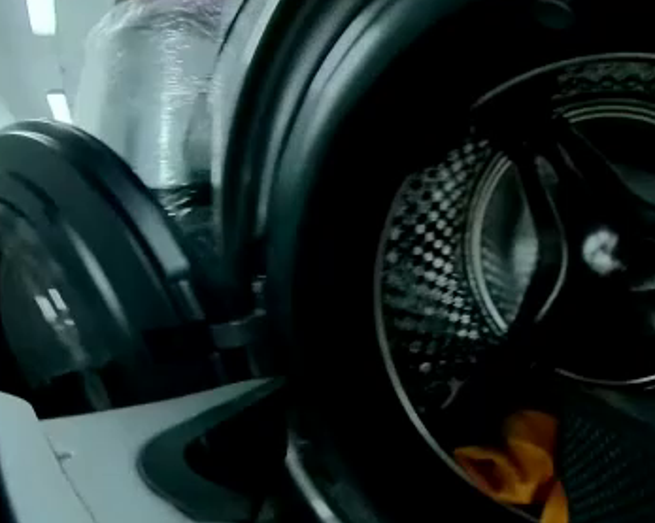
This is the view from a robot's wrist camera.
How far into the scene is the washing machine near [274, 148], counting from the camera? Answer: 16.4 cm or so.
Between pixel [238, 176] and pixel [652, 189], which is further from where the shot was taken? Answer: Farther: pixel [652, 189]
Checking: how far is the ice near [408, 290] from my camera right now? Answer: I can't find the ice in this picture.
How far is pixel [287, 325] to pixel [259, 51]? Answer: roughly 16.4 cm
